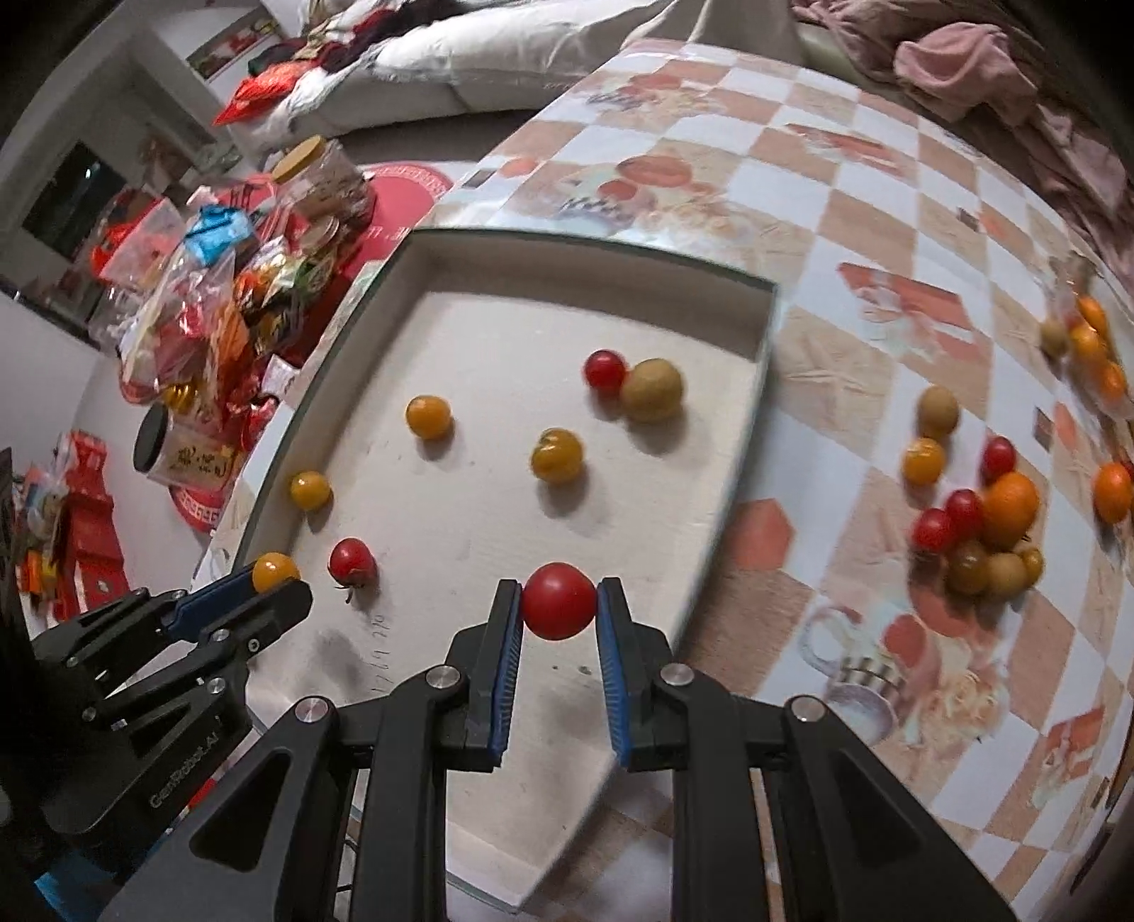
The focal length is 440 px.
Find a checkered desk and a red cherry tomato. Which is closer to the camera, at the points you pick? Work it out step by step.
Checkered desk: pixel (851, 235), depth ≈ 19.0 cm
Red cherry tomato: pixel (558, 600), depth ≈ 10.9 cm
Depths: 10.9 < 19.0
Answer: red cherry tomato
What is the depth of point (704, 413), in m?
0.18
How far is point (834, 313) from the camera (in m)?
0.18
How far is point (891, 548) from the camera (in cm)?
15.0
